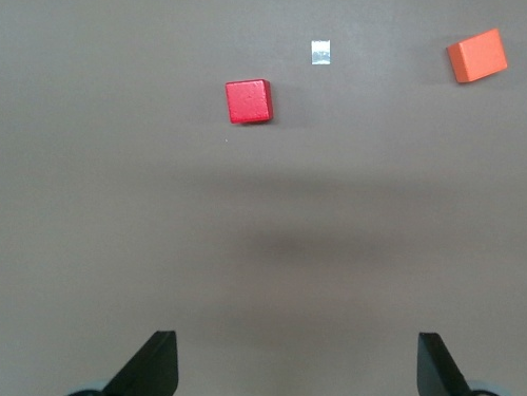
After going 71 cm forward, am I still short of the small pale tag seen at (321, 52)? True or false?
False.
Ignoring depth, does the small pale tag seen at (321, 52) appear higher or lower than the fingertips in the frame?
Higher.
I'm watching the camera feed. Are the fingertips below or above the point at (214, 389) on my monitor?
Above.
